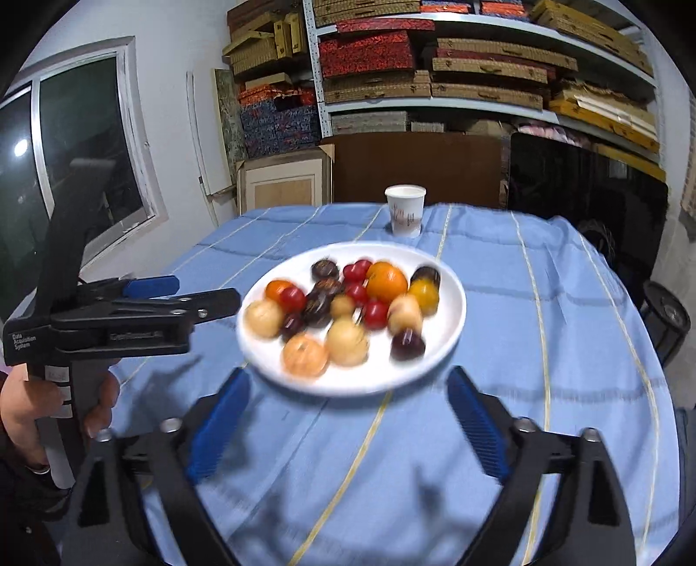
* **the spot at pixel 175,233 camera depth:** 48.6 in
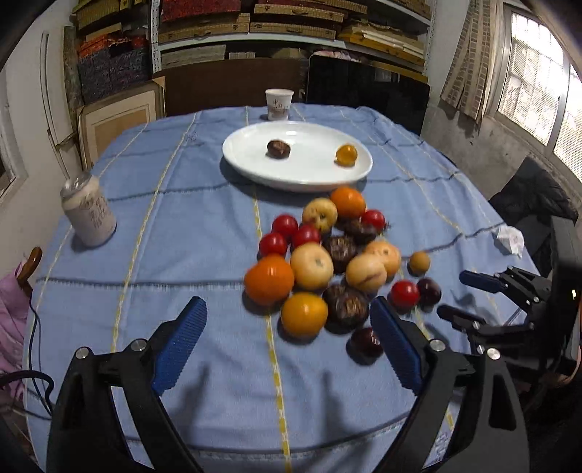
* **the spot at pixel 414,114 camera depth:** 52.6 in
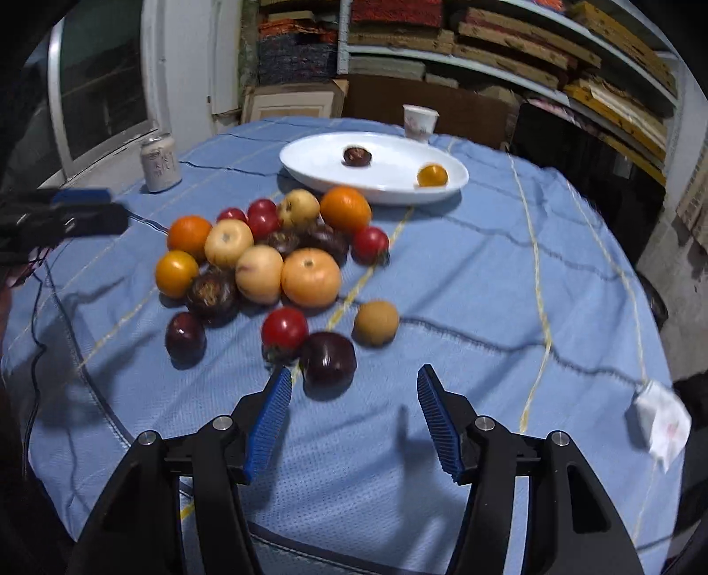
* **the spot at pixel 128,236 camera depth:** 9.9 in
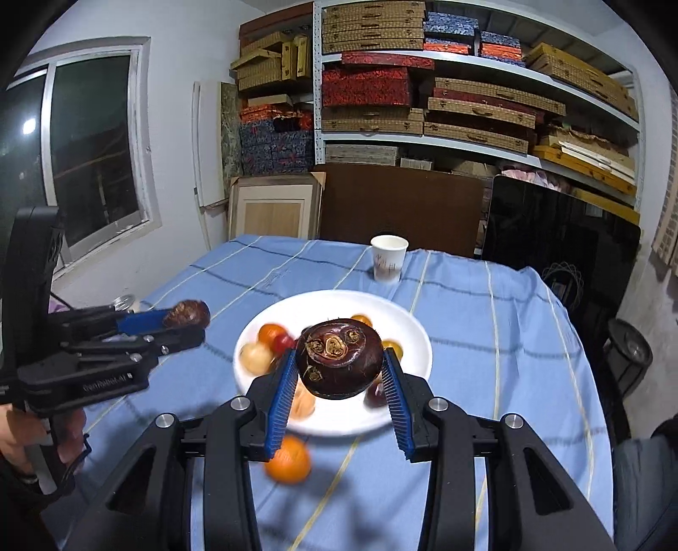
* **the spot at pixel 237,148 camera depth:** 58.8 in
